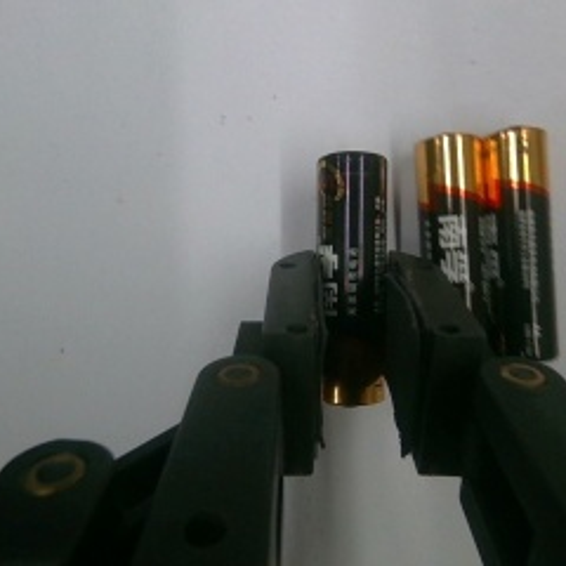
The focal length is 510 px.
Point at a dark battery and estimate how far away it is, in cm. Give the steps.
Pixel: (517, 145)
Edges: (498, 244), (550, 241)
Apparent size = sqrt((550 - 498)^2 + (244 - 241)^2) = 52 px
Real size: about 1.1 cm
Distance = focal length * real size / apparent size = 510 * 1.1 / 52 = 10.8 cm
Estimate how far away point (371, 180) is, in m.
0.094
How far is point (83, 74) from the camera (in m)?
0.120
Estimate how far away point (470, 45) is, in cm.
12.0
